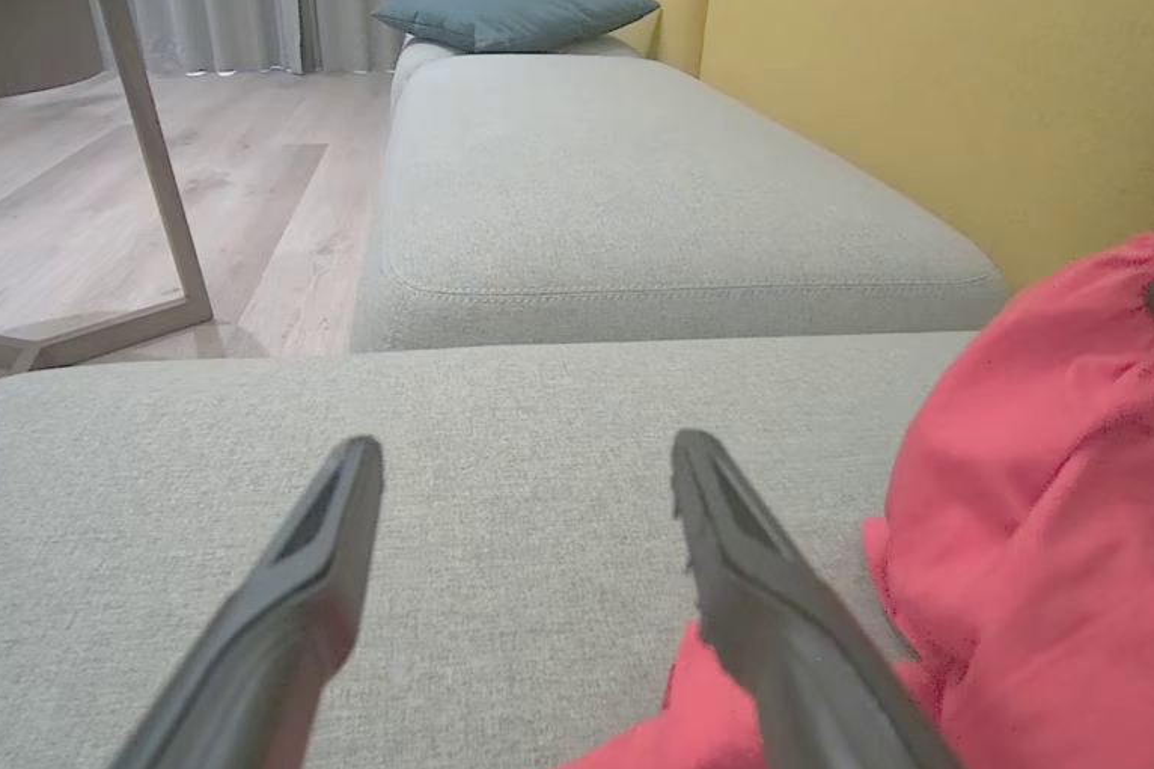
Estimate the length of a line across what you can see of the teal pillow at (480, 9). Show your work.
Actual size ≈ 63.6 cm
Opposite edges: (378, 9), (657, 9)
Size in pixels = 657 - 378 = 279 px
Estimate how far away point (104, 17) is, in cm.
96.3
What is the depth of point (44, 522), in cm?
27.8
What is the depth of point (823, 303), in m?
0.58
